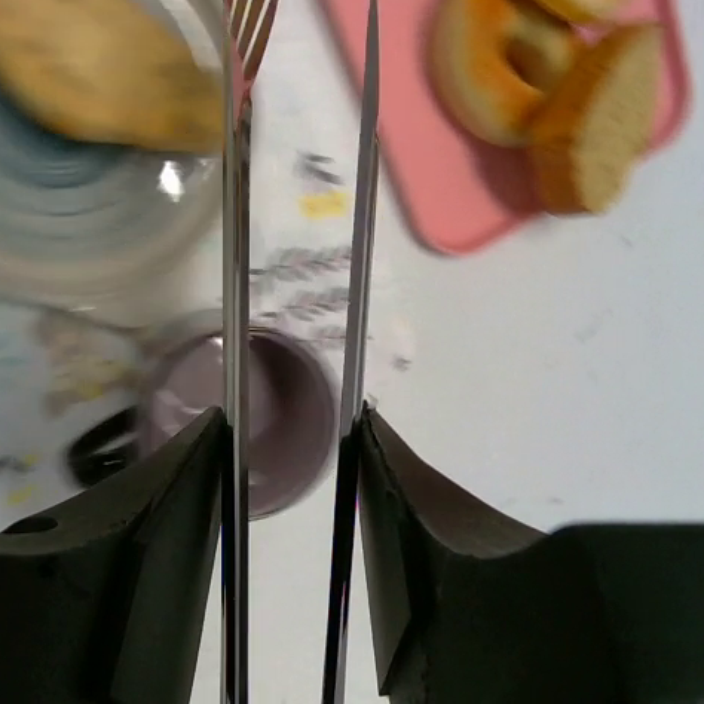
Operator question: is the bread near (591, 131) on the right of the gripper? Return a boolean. true
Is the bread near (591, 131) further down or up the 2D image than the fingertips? up
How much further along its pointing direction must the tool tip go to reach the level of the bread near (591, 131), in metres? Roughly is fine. 0.20
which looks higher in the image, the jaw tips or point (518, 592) the jaw tips
